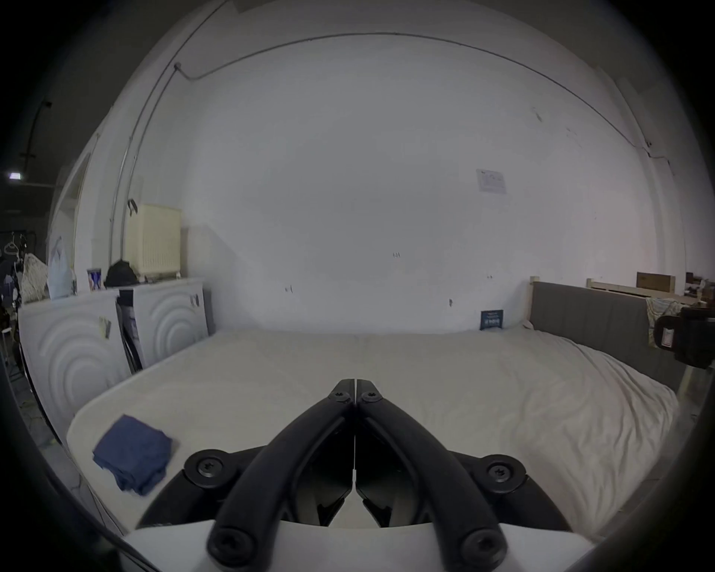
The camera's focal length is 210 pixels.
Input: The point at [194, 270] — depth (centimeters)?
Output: 128.9 centimeters
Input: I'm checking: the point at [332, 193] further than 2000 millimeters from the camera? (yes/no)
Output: No
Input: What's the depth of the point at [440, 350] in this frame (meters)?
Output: 0.901 meters
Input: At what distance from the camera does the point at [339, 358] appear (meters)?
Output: 0.840 meters
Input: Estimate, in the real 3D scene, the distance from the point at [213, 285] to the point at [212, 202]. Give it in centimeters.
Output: 61.1 centimeters
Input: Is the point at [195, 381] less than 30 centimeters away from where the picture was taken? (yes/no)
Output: No
